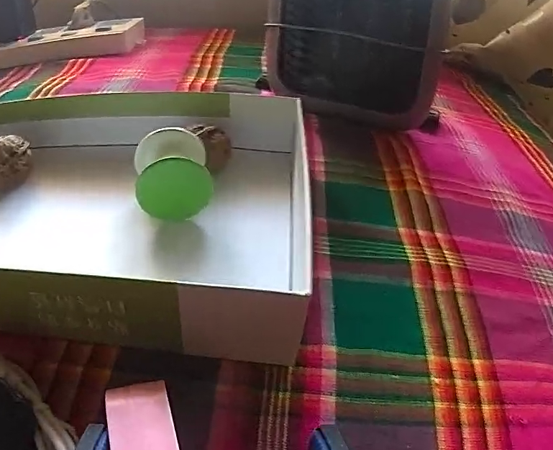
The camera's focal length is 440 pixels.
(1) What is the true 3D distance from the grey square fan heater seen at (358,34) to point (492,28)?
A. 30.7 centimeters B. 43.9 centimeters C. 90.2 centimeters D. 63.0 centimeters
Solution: A
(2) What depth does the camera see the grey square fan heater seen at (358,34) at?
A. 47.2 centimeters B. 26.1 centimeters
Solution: B
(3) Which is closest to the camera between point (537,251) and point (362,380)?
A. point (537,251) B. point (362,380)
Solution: B
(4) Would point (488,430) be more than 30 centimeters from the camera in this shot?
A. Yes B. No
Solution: B
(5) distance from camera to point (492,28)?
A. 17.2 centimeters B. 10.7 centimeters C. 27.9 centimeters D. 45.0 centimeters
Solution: D
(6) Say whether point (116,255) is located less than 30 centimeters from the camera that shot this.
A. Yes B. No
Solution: A
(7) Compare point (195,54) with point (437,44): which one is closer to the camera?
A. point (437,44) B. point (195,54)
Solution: A
